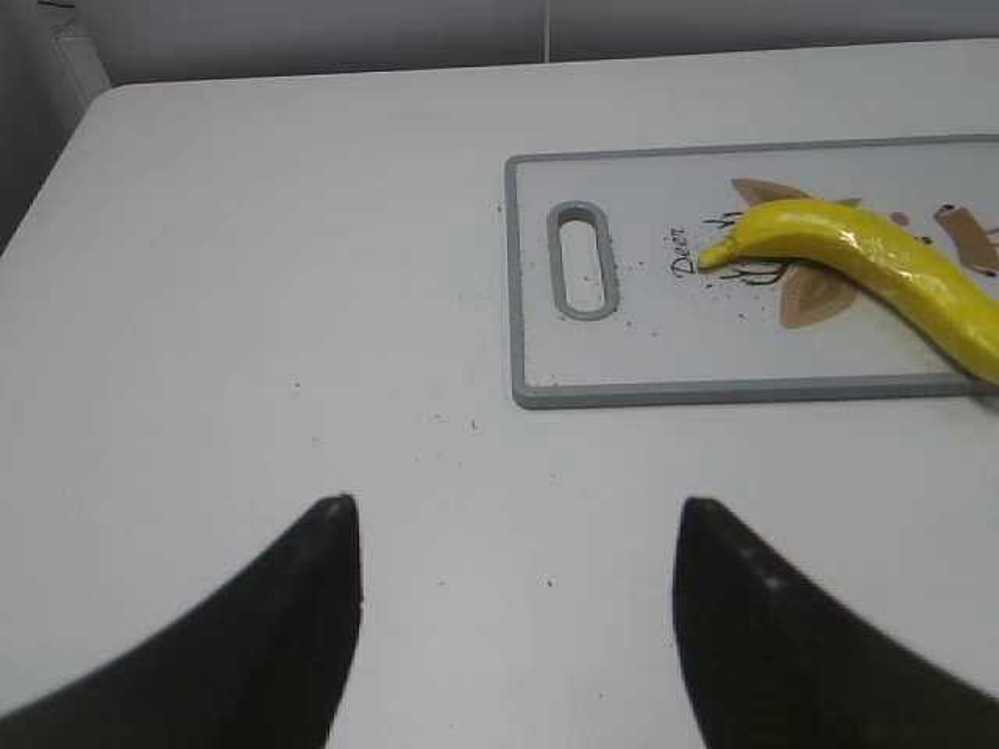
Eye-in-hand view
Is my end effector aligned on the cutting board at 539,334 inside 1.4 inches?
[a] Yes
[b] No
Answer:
b
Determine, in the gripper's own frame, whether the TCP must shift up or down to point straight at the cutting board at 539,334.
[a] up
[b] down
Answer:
b
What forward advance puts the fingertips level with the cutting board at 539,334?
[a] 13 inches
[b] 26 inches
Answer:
a
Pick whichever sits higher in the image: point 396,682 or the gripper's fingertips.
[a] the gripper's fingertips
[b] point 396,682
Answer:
a
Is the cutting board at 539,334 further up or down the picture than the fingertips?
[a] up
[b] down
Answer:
a
